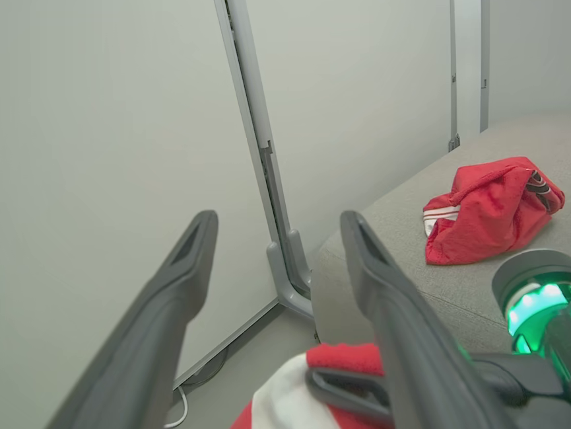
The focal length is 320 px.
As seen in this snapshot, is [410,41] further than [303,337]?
Yes

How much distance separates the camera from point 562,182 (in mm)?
580

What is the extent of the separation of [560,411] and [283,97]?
2.569 ft

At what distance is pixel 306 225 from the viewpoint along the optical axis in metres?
0.944

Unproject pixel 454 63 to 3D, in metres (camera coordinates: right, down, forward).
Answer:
(0.723, -0.643, 1.319)

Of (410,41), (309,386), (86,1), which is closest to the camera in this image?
(309,386)

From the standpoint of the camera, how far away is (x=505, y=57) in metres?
1.119

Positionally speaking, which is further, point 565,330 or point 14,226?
point 14,226

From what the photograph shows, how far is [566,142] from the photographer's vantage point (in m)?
0.757

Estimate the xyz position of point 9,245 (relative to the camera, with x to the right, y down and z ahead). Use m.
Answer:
(-0.424, 0.048, 0.488)

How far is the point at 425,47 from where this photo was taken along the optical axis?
118.8cm

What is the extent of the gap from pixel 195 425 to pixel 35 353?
14.11 inches

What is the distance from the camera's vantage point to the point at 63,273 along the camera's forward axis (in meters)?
0.548

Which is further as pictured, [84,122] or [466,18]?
[466,18]

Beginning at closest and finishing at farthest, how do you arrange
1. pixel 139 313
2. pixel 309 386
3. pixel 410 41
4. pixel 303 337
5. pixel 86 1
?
pixel 139 313, pixel 309 386, pixel 86 1, pixel 303 337, pixel 410 41

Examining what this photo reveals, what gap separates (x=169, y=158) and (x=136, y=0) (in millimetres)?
280

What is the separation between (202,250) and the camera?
9.0cm

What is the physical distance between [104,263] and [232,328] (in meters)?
0.366

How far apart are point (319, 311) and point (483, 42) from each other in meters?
1.213

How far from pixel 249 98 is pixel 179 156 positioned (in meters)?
0.221

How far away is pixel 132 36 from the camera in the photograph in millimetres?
538

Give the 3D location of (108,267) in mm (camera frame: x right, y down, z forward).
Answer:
(-324, 97, 595)

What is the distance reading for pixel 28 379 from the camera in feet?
1.773
